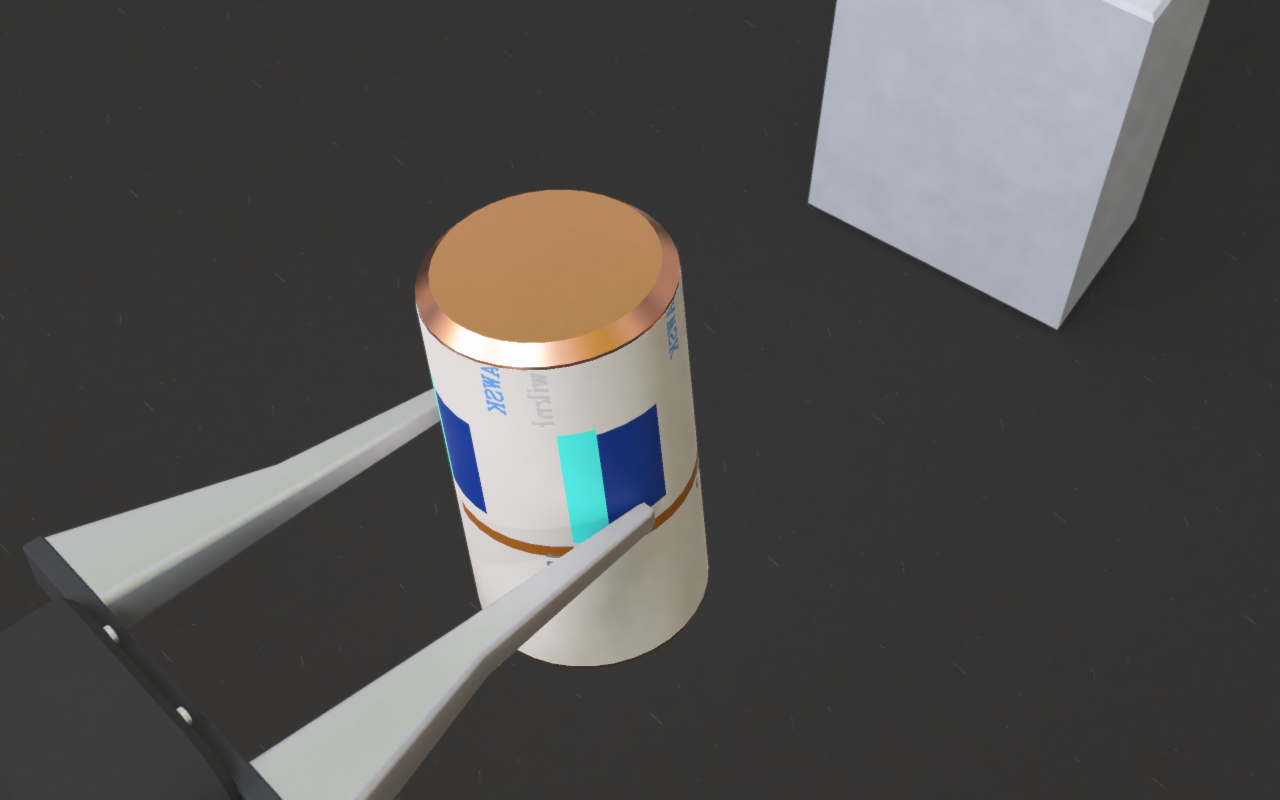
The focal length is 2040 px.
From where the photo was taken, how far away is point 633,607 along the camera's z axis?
548 mm

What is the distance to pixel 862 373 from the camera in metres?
1.637

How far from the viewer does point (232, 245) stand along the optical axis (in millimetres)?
1697

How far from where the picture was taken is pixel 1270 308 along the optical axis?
66.48 inches

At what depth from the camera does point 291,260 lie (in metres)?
1.689

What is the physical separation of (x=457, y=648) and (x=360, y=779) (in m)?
0.043

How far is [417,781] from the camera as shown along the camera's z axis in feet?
4.654

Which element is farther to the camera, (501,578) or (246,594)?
(246,594)

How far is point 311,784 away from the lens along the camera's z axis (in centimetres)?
46.2

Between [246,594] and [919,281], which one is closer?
[246,594]

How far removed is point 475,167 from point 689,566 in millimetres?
1233

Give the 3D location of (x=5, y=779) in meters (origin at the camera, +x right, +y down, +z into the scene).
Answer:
(-0.142, 0.085, 0.458)

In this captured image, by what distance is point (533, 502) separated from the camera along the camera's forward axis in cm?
51.6

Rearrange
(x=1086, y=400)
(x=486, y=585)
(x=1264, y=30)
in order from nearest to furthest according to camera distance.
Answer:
1. (x=486, y=585)
2. (x=1086, y=400)
3. (x=1264, y=30)

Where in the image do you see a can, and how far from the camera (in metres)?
(569, 411), 0.493 metres

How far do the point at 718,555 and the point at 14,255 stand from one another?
63.9cm

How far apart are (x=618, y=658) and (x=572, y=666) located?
1.3 cm

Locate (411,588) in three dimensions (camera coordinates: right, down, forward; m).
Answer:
(-0.169, 0.139, 1.509)
